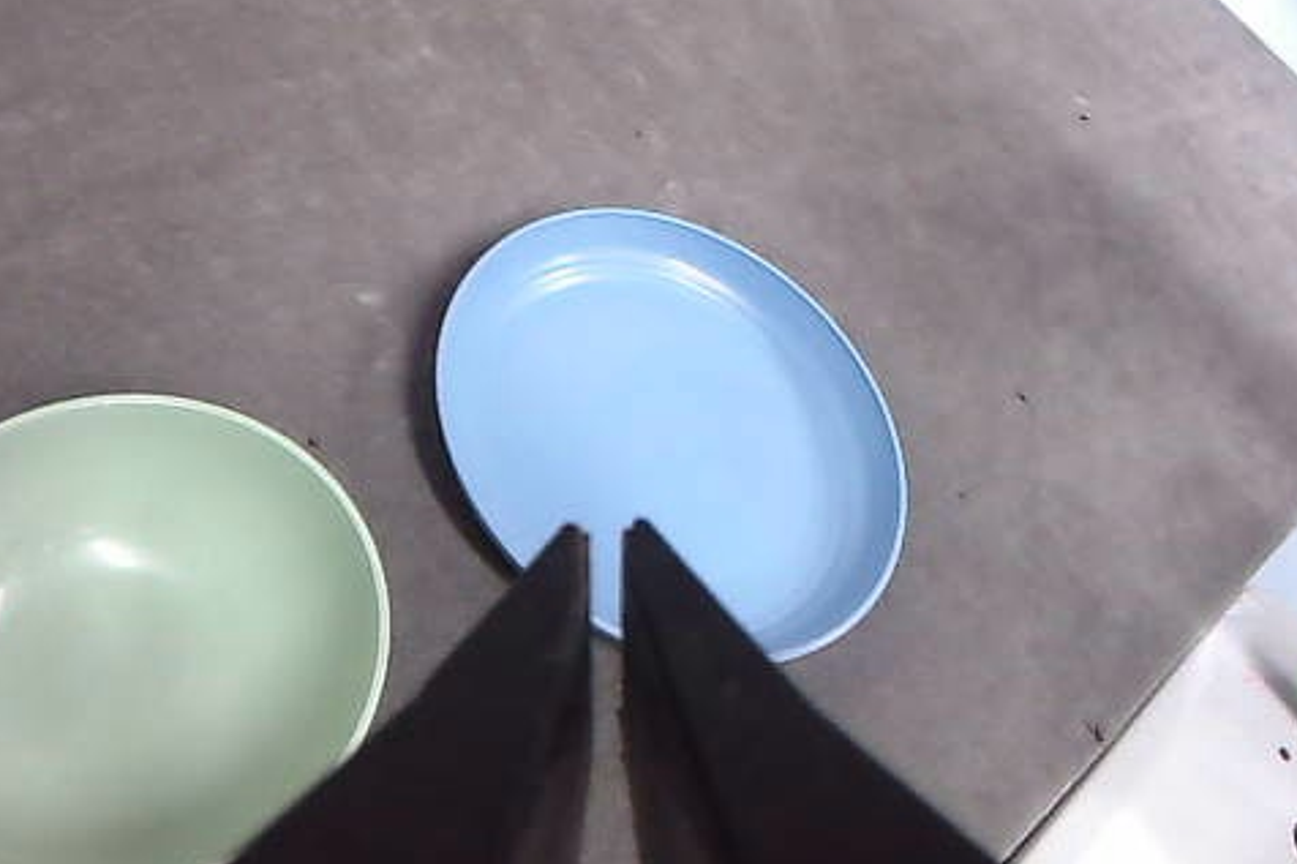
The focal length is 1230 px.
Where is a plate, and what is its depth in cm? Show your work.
Location: (633, 369)
Opposite edges: (467, 277), (879, 595)
Apparent size = √((879 - 467)² + (595 - 277)²) = 520 px
True size ≈ 19.7 cm
Distance from the camera = focal length · true size / apparent size = 1230 · 19.7 / 520 = 46.6 cm
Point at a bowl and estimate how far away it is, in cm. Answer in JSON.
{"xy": [113, 636], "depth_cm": 37.2}
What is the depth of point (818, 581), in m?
0.471
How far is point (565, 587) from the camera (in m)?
0.106
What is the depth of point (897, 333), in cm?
59.3
